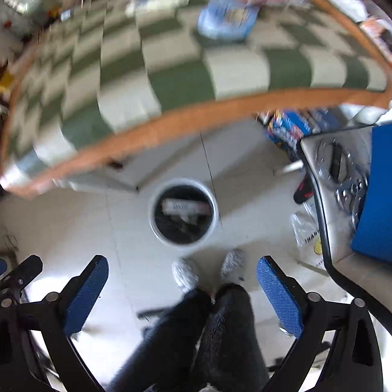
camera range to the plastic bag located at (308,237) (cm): 72.9
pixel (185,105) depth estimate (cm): 22.2
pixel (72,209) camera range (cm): 100.6
